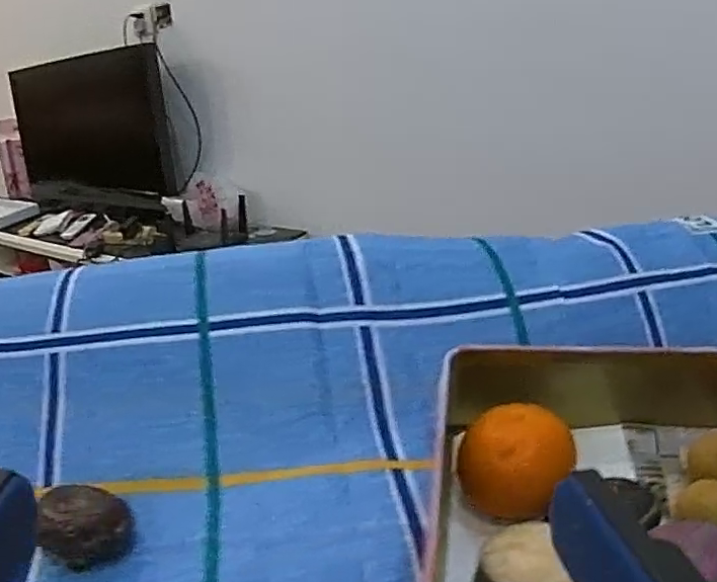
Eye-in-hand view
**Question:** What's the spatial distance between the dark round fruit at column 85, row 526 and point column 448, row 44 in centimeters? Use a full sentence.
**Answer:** The distance from the dark round fruit at column 85, row 526 to point column 448, row 44 is 126.6 cm.

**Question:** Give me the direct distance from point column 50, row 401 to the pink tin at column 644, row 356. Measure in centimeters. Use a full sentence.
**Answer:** Taking depth into account, point column 50, row 401 and the pink tin at column 644, row 356 are 27.6 cm apart.

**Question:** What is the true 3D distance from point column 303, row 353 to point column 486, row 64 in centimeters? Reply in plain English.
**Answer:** Straight-line distance, point column 303, row 353 to point column 486, row 64: 111.0 cm.

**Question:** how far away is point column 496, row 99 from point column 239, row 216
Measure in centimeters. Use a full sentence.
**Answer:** The distance from point column 239, row 216 to point column 496, row 99 is 69.0 cm.

